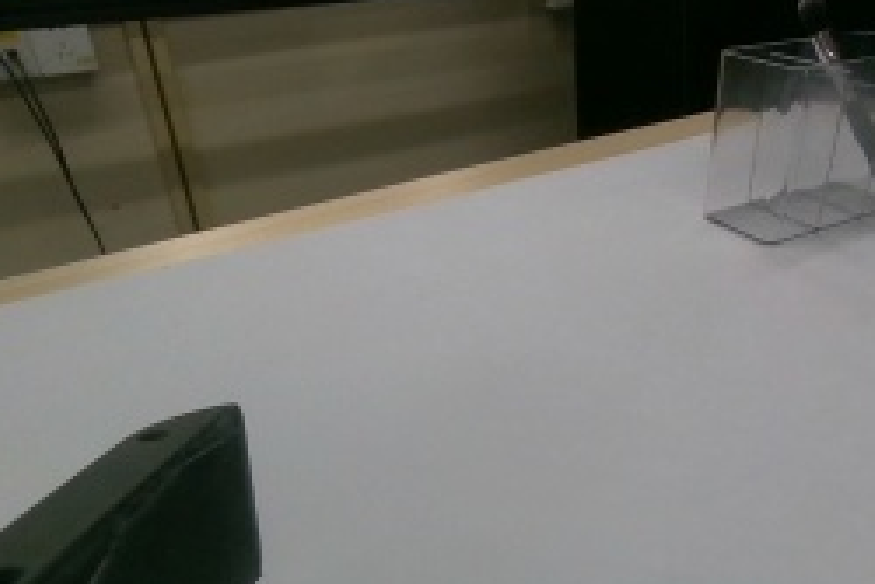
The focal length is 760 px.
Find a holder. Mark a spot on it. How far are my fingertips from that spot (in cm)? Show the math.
Where the fingertips would meet: at (609, 425), depth ≈ 11.2 cm
Holder: at (817, 138), depth ≈ 42.1 cm
Forward = object depth - fingertip depth = 42.1 - 11.2 = 30.9 cm
Right of the fingertips ≈ 14.6 cm
Down from the fingertips ≈ -14.2 cm
Straight-line distance = √(forward² + right² + down²) = √(30.9² + 14.6² + (-14.2)²) = 37.0 cm
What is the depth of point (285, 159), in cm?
155.5
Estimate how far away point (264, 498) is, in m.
0.266
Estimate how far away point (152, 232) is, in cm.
144.3
